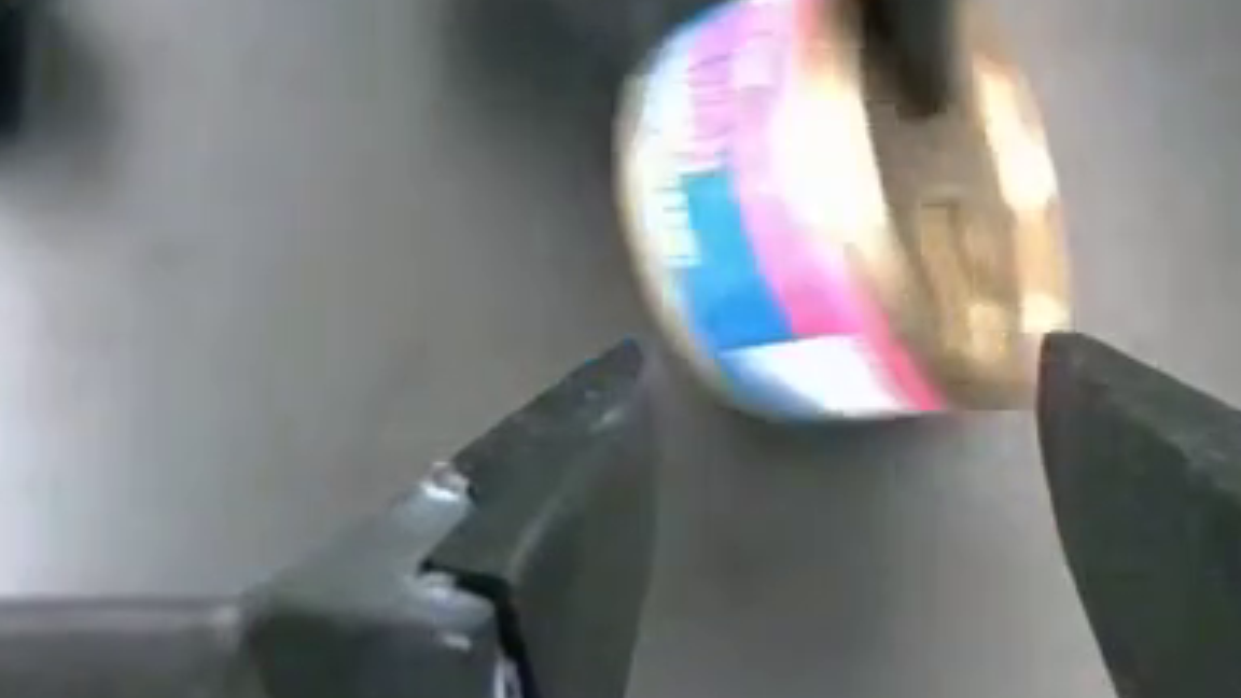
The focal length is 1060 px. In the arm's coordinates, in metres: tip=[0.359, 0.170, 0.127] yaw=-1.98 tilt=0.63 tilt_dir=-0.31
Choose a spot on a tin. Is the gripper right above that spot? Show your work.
Tin: pixel (835, 234)
Going straight down, the gripper lands at: (826, 451)
Error right in the picture: about 0.001 m
Error up in the picture: about 0.028 m
Picture right, in the arm's axes = (cos(yaw), sin(yaw)) = (cos(-1.98), sin(-1.98)) = (-0.398, -0.917)
Picture up, in the arm's axes = (-sin(yaw), cos(yaw)) = (0.917, -0.398)
Move = error right * picture right + error up * picture up = 0.001 * (-0.398, -0.917) + 0.028 * (0.917, -0.398) = (0.025, -0.012) m
Goal = tip + move = (0.359, 0.170) + (0.025, -0.012) = (0.384, 0.158) m
Length of the move = sqrt(0.025^2 + (-0.012)^2) = 0.028 m
Lined up (within 0.02 m)? 0.028 >= 0.02, so no
